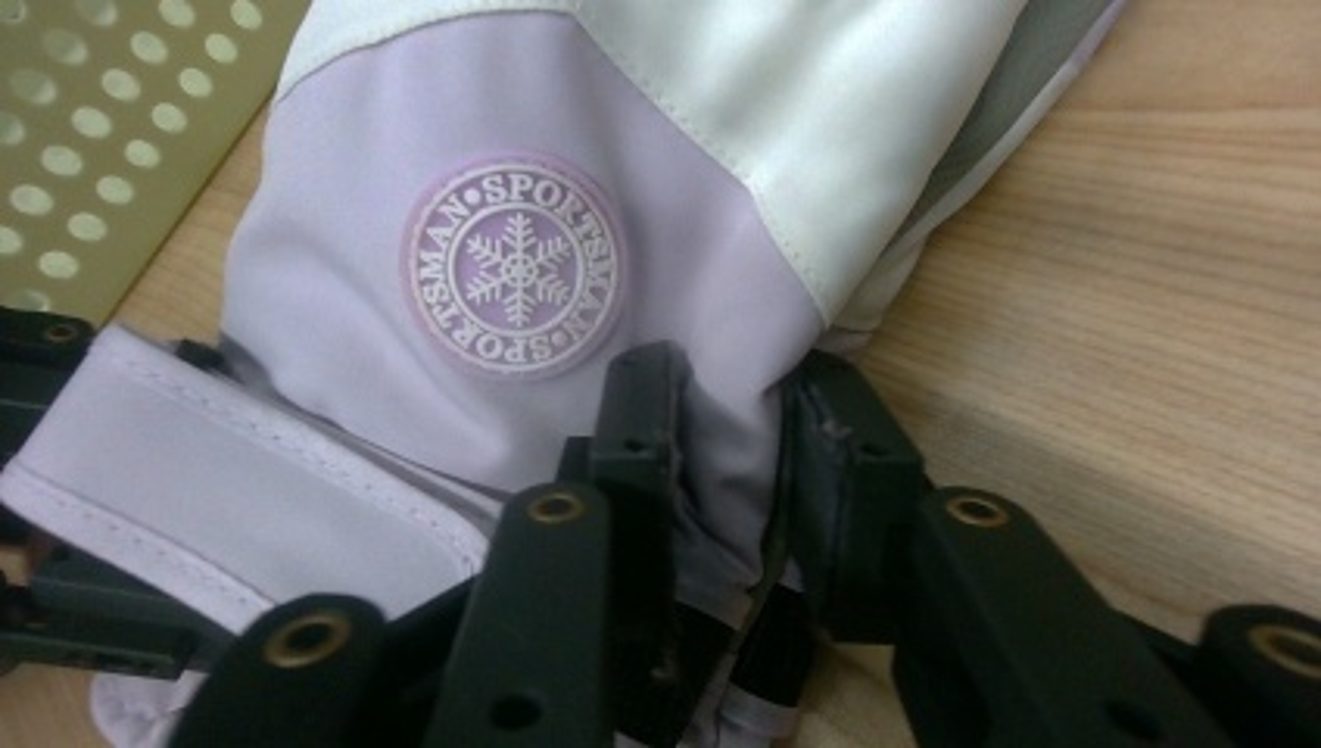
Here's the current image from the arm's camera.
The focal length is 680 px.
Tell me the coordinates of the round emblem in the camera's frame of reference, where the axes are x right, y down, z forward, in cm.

(-1.9, -1.6, 9.1)

